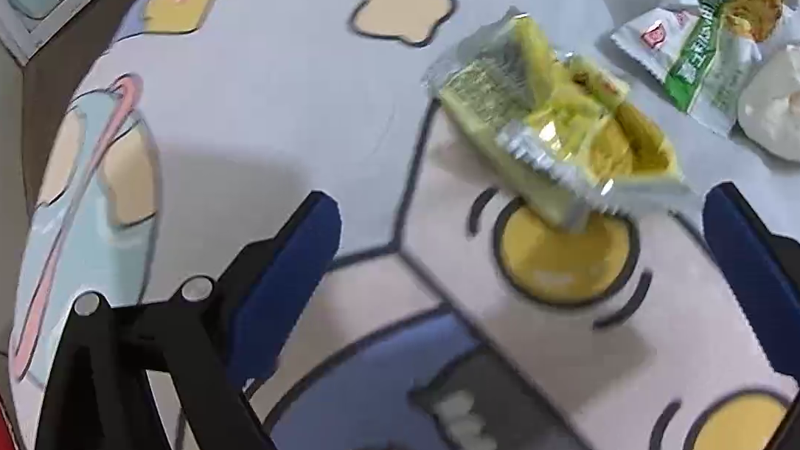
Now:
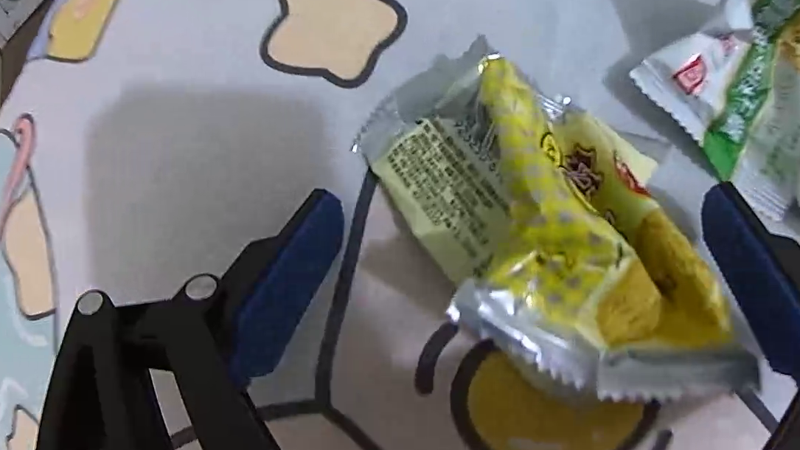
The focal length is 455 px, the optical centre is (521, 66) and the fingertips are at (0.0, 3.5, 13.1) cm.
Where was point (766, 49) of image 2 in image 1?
[712, 21]
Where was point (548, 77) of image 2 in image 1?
[556, 40]
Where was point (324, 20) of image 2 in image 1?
[395, 5]
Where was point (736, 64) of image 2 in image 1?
[688, 30]
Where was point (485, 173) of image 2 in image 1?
[516, 90]
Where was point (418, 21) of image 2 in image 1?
[465, 6]
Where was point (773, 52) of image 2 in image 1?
[718, 23]
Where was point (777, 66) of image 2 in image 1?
[721, 33]
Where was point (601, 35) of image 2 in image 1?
[593, 16]
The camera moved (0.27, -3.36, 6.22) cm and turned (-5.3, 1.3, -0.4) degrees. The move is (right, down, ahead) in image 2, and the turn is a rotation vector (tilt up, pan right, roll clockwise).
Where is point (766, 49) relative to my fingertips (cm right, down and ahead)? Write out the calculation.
In image 1: (712, 21)
Lens distortion: large, but it mostly cancels out here
Corrected for the turn = (712, 21) rotated by (5.3, -1.3, 0.4) degrees = (703, -20)
Disparity in y = -20 - 49 = -69 px
Pixels from centre = -20 - 66 = -86 px
Depth = (focal length * move down - pixels from centre * move ahead) / disparity = (455 * (-3.36) - (-86) * 6.22) / (-69) = (-1528.8 - (-534.92)) / (-69) = -993.88 / (-69) = 14.4 cm
Right of the camera ~ 8.7 cm
Down from the camera ~ -0.6 cm
Offset = (right, down, depth) - fingertips = (8.7, -0.6, 14.4) - (0.0, 3.5, 13.1) = (8.7, -4.1, 1.3) cm
Between the fingers? no
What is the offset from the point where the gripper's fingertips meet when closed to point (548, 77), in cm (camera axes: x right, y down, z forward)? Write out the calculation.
In image 1: (556, 40)
Lens distortion: small
Corrected for the turn = (556, 40) rotated by (5.3, -1.3, 0.4) degrees = (546, -2)
Disparity in y = -2 - 77 = -79 px
Pixels from centre = -2 - 66 = -68 px
Depth = (focal length * move down - pixels from centre * move ahead) / disparity = (455 * (-3.36) - (-68) * 6.22) / (-79) = (-1528.8 - (-422.96)) / (-79) = -1105.84 / (-79) = 14.0 cm
Right of the camera = (x - centre x) * depth / focal length = (548 - 521) * 14.0 / 455 = 0.8 cm
Down from the camera = (y - centre y) * depth / focal length = (77 - 66) * 14.0 / 455 = 0.3 cm
Offset = (right, down, depth) - fingertips = (0.8, 0.3, 14.0) - (0.0, 3.5, 13.1) = (0.8, -3.2, 0.9) cm
Between the fingers? no
